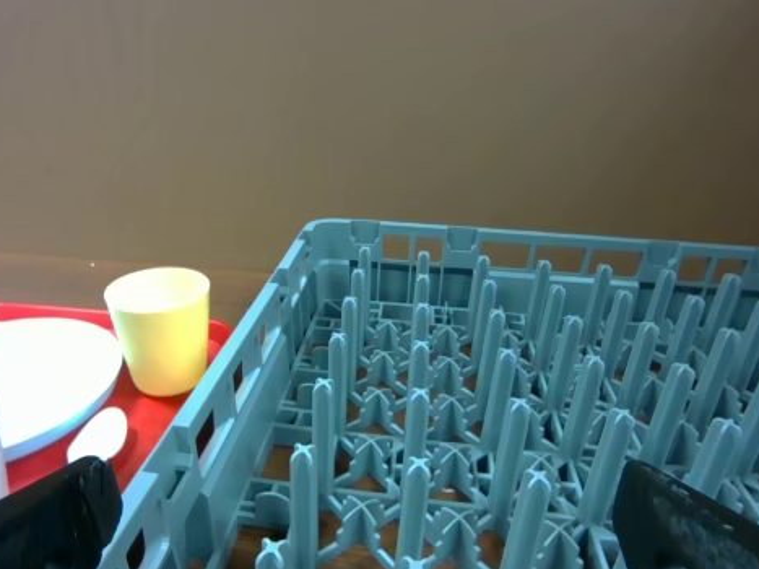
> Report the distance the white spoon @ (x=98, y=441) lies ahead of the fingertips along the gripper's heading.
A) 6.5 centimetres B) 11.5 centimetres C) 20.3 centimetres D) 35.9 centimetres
C
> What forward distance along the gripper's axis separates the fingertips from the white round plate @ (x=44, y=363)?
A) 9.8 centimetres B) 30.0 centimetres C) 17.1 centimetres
B
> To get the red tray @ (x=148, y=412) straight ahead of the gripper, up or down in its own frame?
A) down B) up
A
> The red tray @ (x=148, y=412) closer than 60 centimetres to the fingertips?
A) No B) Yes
B
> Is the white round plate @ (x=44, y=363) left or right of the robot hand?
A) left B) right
A
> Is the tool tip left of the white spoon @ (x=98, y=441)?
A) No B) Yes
A
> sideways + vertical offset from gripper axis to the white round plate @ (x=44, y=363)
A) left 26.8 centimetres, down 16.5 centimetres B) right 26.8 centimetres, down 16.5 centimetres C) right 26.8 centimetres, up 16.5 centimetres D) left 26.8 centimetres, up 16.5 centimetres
A
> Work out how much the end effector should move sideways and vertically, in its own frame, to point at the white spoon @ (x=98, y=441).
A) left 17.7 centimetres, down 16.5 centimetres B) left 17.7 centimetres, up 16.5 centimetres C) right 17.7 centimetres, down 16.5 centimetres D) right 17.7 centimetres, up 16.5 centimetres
A
